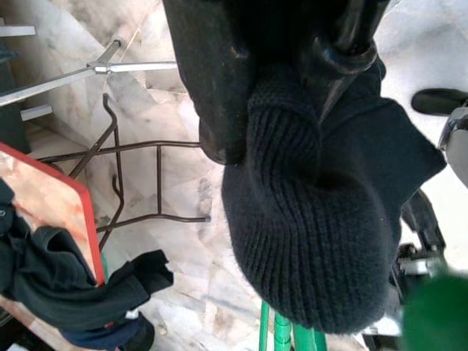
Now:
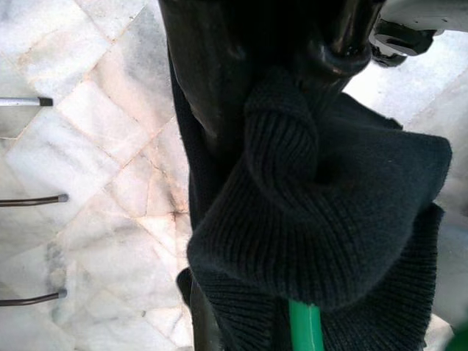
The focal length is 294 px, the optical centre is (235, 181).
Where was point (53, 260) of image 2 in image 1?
[203, 192]
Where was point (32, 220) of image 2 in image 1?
[191, 159]
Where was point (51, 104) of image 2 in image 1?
hidden
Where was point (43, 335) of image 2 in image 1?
[191, 247]
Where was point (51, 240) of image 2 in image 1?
[203, 176]
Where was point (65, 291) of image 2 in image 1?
[209, 217]
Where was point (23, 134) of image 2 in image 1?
hidden
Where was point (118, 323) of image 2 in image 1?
hidden
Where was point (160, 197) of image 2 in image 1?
hidden
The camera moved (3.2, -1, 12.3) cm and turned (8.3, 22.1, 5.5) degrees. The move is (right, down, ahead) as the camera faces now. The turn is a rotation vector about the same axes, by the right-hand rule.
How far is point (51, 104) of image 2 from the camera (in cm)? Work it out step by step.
Match in image 1: hidden, so can't triangulate
Depth by eye ≈ 81.4 cm
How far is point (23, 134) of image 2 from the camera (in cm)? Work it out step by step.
Match in image 1: hidden, so can't triangulate
Depth by eye ≈ 85.0 cm
